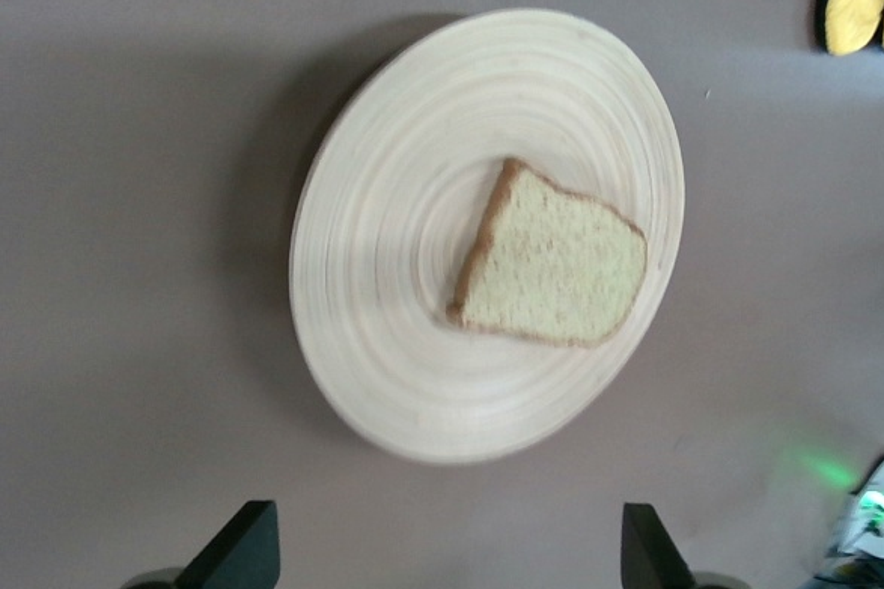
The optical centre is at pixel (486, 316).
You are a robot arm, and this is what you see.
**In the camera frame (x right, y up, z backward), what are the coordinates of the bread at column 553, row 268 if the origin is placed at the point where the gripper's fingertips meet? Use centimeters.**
(5.8, 9.7, -25.5)

